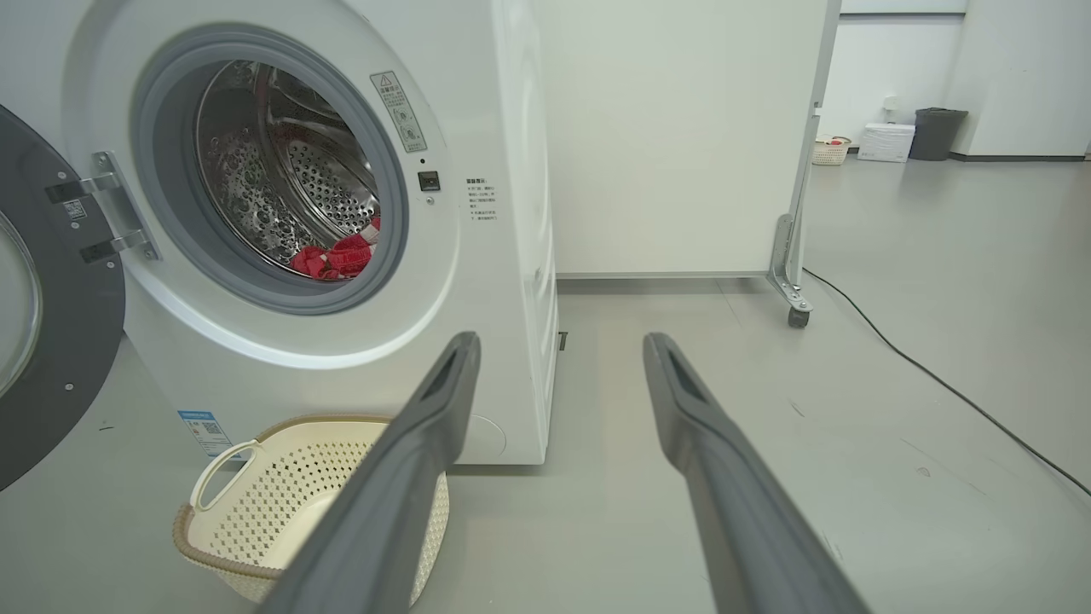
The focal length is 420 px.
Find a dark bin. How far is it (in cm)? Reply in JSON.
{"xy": [937, 133], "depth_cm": 244.6}
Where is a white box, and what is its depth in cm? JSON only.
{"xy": [886, 142], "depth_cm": 264.1}
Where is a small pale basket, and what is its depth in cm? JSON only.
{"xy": [828, 152], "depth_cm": 261.8}
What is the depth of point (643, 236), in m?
1.098
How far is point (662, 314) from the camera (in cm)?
113.1
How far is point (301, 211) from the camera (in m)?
0.866
